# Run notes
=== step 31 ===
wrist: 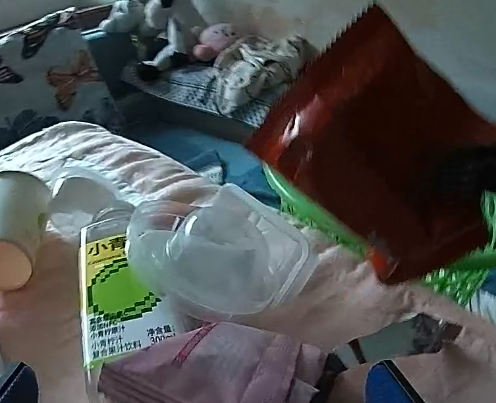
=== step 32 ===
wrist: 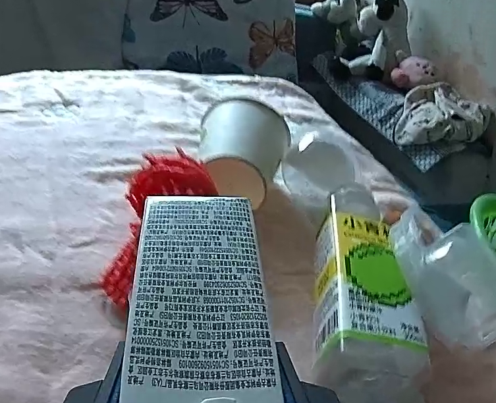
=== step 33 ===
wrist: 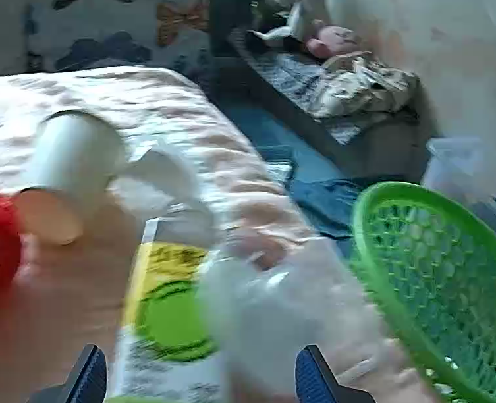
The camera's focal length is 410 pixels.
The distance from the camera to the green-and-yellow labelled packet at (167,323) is 180 millimetres.
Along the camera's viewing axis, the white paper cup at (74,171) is 242 millimetres out.
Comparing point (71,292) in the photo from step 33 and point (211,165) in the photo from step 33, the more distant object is point (211,165) in the photo from step 33.
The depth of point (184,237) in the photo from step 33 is 229 millimetres.
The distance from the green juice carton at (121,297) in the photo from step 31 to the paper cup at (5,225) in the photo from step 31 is 124 millimetres.
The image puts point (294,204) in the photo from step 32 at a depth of 332 millimetres.
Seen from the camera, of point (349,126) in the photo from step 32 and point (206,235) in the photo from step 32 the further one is point (349,126) in the photo from step 32.
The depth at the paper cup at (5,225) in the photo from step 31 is 253 millimetres.
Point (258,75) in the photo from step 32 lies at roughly 1219 millimetres from the camera.
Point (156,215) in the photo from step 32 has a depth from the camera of 141 millimetres.
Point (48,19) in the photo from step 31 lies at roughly 1093 millimetres from the camera.
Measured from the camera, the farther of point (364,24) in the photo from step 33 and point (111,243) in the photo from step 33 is point (364,24) in the photo from step 33.
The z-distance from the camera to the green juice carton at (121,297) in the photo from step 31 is 200 millimetres.
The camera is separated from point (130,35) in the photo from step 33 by 1050 millimetres.
